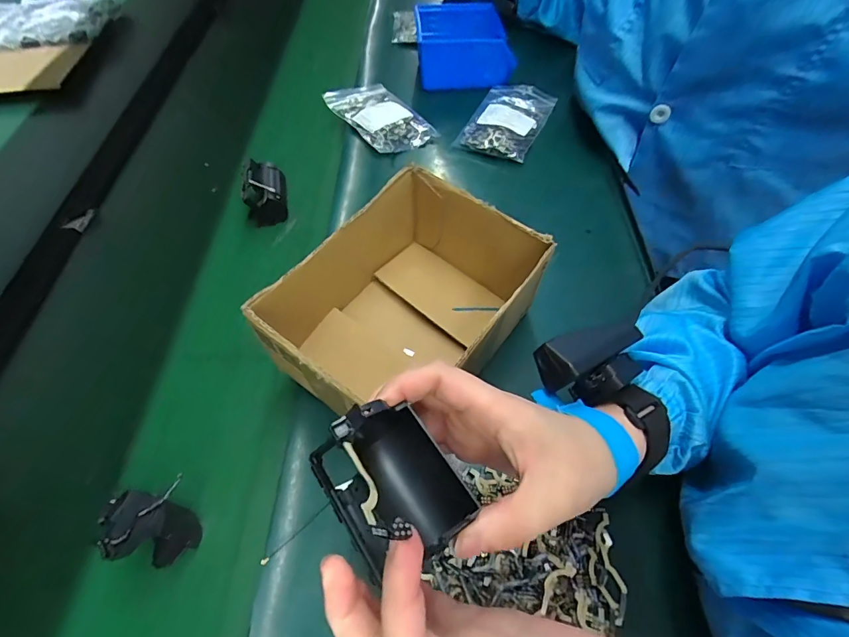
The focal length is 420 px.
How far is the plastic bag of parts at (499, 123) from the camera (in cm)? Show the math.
Edges: (528, 85), (487, 155)
Real span ≈ 11.2 cm
Span in the image = sqrt((528 - 487)^2 + (155 - 85)^2) = 81 px
Depth = focal length * real span / span in the image = 420 * 11.2 / 81 = 58.1 cm
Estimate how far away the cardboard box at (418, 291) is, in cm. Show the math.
Edges: (303, 388), (508, 215)
Real span ≈ 22.7 cm
Span in the image = sqrt((508 - 303)^2 + (388 - 215)^2) = 268 px
Depth = focal length * real span / span in the image = 420 * 22.7 / 268 = 35.6 cm
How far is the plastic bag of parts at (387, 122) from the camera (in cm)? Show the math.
Edges: (322, 95), (438, 135)
Real span ≈ 17.0 cm
Span in the image = sqrt((438 - 322)^2 + (135 - 95)^2) = 123 px
Depth = focal length * real span / span in the image = 420 * 17.0 / 123 = 58.0 cm
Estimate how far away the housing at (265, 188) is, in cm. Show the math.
Edges: (261, 162), (265, 226)
Real span ≈ 7.5 cm
Span in the image = sqrt((265 - 261)^2 + (226 - 162)^2) = 64 px
Depth = focal length * real span / span in the image = 420 * 7.5 / 64 = 49.2 cm
